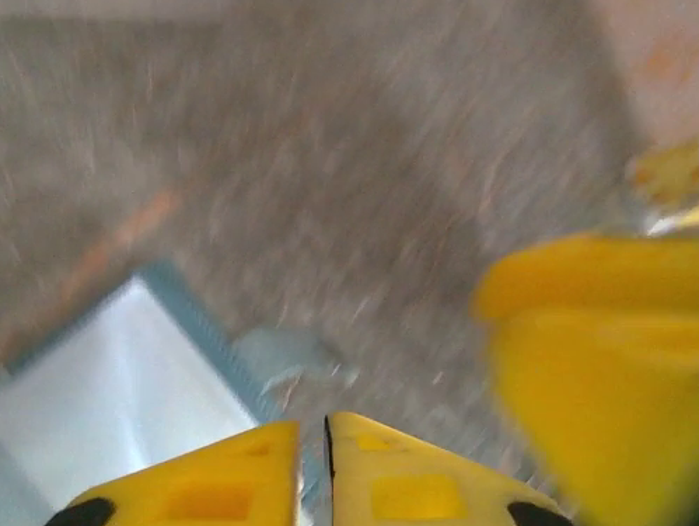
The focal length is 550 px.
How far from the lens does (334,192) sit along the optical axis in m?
0.253

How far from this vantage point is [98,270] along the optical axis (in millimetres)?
172

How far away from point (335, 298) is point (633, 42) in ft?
1.719

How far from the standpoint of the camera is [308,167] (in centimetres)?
24.5

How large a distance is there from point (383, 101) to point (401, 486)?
0.819ft

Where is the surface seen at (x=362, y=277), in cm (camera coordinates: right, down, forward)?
(0.5, 0.6, 25.3)

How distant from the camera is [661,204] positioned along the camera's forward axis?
1.595 ft

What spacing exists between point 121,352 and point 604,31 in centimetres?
58.0

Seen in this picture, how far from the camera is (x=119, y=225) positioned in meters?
0.180

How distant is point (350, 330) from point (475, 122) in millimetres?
180

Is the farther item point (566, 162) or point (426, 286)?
point (566, 162)

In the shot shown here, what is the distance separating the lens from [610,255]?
0.132m

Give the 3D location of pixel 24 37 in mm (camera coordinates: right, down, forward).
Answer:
(-107, -74, 170)

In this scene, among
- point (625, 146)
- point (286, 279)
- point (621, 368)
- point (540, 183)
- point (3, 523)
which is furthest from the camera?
point (625, 146)

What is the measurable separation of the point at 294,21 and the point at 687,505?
24.4 centimetres

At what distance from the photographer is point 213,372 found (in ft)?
0.612

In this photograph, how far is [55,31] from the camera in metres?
0.178

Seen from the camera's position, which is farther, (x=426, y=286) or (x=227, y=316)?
(x=426, y=286)

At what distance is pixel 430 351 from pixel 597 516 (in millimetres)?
183

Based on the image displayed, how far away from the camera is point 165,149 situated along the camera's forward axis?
7.78 inches

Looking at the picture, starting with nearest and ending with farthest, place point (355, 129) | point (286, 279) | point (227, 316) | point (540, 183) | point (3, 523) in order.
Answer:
point (3, 523), point (227, 316), point (286, 279), point (355, 129), point (540, 183)

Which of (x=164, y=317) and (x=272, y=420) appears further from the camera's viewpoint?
(x=272, y=420)

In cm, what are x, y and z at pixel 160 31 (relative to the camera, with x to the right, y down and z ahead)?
(-7.4, -9.1, 20.6)
